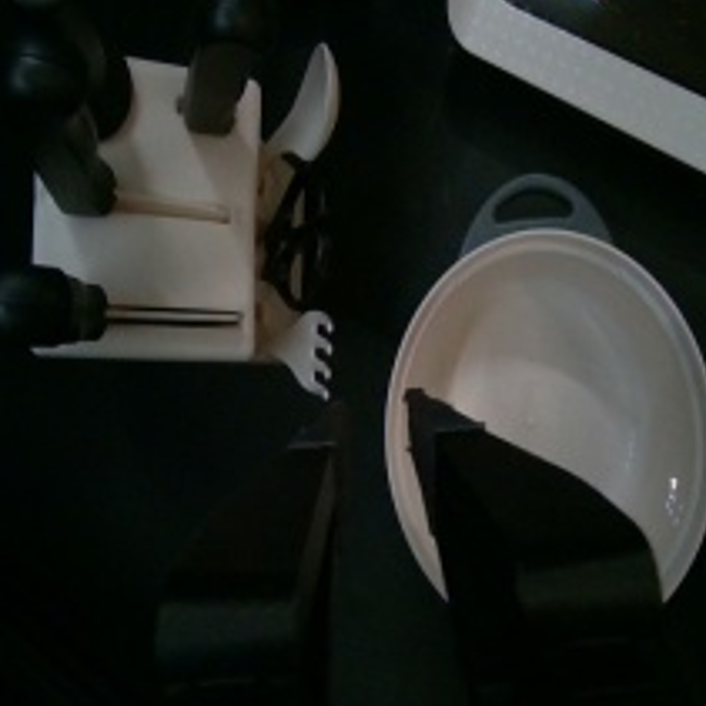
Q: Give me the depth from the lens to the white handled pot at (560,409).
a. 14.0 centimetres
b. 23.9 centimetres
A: b
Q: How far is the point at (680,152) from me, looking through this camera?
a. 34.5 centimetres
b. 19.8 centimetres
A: b
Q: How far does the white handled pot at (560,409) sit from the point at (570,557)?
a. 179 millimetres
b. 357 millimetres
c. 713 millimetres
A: a
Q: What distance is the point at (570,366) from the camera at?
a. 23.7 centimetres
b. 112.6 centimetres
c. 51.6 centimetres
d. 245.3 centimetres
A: a
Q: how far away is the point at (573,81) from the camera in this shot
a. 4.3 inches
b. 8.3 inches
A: b
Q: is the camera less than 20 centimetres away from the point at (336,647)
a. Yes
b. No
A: b
